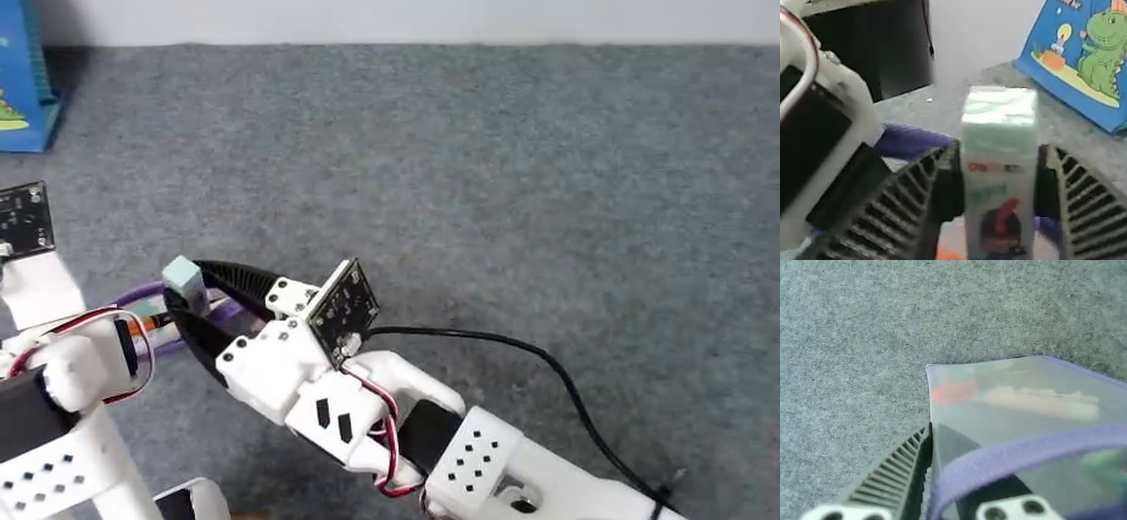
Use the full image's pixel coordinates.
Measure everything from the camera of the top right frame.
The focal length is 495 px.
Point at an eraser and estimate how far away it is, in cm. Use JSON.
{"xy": [999, 181], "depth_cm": 11.7}
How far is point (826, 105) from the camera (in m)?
0.13
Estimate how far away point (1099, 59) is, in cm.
53.4
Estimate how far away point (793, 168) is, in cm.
13.0
